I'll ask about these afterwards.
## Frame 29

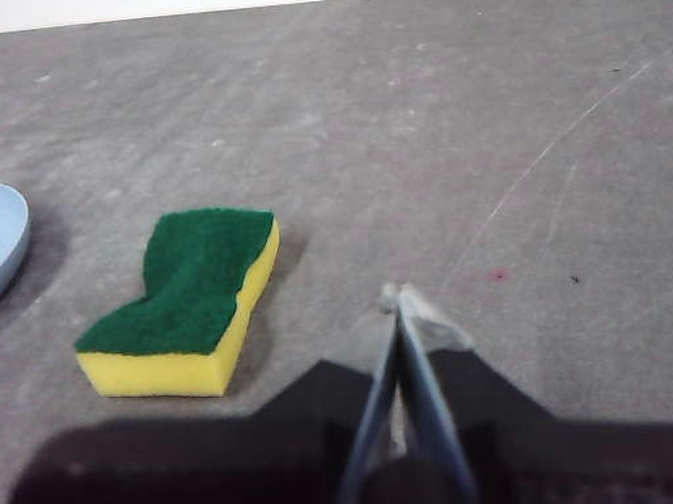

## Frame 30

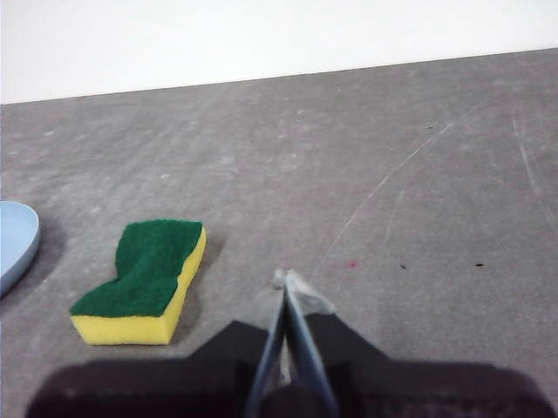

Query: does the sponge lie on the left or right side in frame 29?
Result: Left
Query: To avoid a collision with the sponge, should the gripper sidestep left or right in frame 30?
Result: Right
